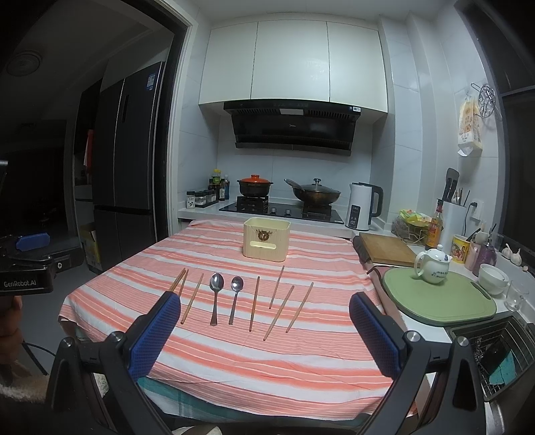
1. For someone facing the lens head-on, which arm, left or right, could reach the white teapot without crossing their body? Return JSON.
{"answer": "left"}
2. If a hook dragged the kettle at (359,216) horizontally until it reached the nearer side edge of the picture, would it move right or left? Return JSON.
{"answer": "right"}
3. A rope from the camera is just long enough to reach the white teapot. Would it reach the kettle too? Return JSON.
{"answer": "no"}
